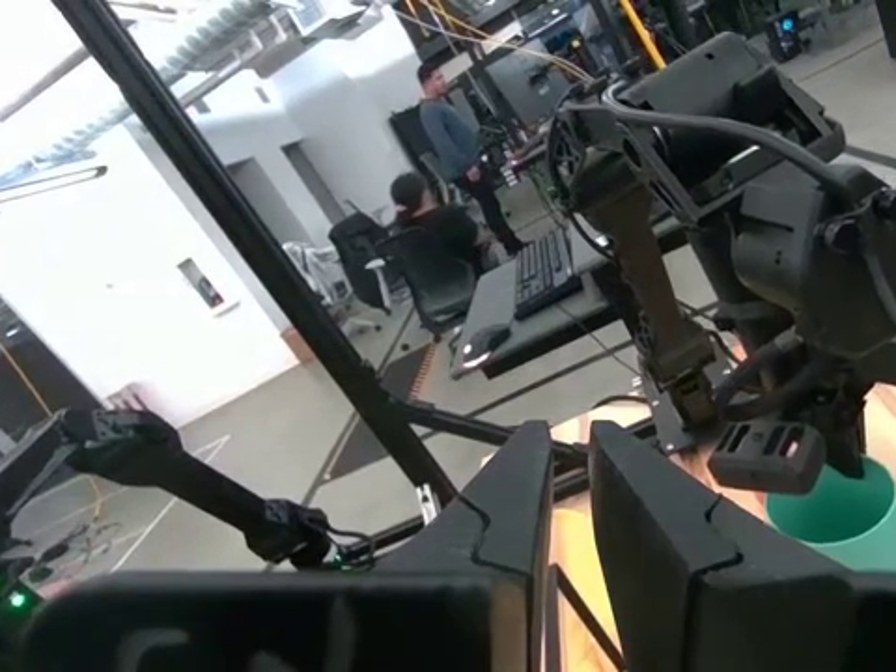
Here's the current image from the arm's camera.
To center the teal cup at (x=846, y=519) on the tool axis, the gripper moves 21 cm right and 20 cm down.
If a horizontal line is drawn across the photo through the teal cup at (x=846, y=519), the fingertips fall above it.
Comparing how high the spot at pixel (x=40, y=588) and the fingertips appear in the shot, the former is lower.
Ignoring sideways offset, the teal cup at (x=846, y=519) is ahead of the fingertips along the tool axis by 25 cm.
